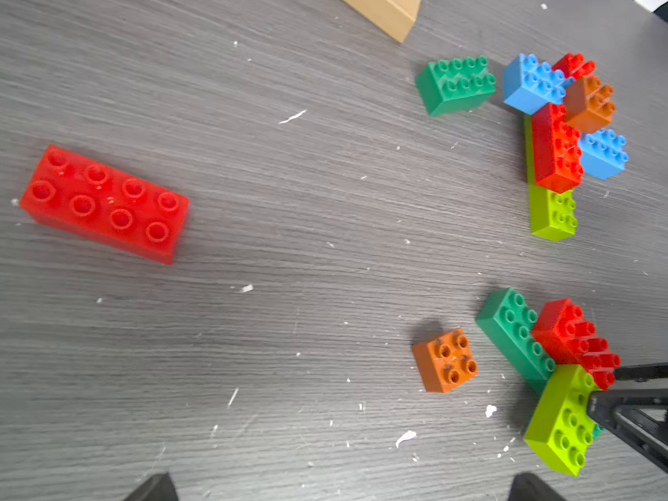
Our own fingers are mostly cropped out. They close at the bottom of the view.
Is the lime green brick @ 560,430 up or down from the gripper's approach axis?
down
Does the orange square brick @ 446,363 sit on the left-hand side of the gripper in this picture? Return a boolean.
false
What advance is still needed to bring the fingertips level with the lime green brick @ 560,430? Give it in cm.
10.6 centimeters
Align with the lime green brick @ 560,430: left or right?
right
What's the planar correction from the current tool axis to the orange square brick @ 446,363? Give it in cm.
right: 7.2 centimeters, down: 5.0 centimeters
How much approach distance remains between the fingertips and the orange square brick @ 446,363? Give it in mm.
122 millimeters
